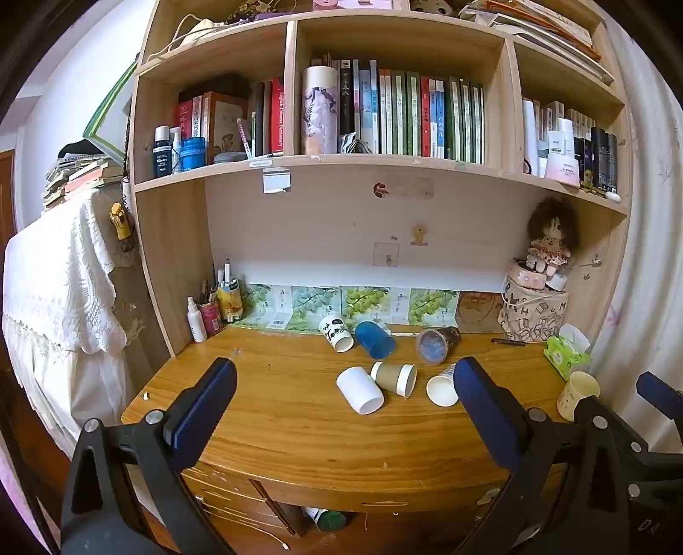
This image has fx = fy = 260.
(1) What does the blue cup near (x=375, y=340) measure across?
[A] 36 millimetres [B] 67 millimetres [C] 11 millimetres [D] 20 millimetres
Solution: [B]
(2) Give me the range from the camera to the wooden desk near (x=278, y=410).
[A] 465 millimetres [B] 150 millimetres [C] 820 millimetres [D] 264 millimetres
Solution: [A]
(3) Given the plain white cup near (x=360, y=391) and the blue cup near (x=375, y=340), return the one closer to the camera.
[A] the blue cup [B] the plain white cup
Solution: [B]
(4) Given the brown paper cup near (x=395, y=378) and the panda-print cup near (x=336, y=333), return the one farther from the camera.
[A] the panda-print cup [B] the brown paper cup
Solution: [A]
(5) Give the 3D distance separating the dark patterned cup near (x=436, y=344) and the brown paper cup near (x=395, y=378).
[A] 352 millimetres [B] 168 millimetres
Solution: [B]
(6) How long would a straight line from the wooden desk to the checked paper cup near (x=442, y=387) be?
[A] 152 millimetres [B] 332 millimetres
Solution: [B]
